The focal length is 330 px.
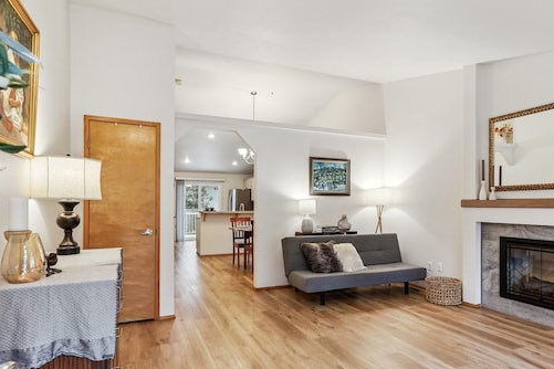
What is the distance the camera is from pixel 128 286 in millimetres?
3369

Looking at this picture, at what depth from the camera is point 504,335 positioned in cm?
299

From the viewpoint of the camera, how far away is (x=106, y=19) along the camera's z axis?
3380mm

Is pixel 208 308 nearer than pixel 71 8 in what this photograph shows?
No

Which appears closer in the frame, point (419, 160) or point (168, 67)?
point (168, 67)

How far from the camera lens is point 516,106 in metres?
3.69

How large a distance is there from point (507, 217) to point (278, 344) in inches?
112

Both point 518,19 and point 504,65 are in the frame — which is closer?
point 518,19

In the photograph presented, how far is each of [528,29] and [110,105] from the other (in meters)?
3.97

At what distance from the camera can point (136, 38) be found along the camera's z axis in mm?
3490

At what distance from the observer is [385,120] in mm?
5492

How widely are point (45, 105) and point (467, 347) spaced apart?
383 centimetres

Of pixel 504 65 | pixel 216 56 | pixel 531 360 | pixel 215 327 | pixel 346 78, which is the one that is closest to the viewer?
pixel 531 360

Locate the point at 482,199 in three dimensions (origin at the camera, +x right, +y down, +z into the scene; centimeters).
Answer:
(241, 18, 383)

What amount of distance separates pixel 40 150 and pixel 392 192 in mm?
4522

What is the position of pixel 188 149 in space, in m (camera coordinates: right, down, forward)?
(-2.22, -0.86, 8.48)

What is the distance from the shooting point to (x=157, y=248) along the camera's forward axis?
3.47 meters

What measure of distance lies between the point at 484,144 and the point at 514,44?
1128mm

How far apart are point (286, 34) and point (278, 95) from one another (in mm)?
2905

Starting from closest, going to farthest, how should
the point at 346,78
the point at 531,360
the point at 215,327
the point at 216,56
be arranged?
the point at 531,360, the point at 215,327, the point at 216,56, the point at 346,78

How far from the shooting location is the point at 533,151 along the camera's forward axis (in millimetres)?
3506

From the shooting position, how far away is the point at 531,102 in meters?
3.56

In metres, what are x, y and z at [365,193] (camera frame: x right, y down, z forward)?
(1.43, 0.16, 5.32)
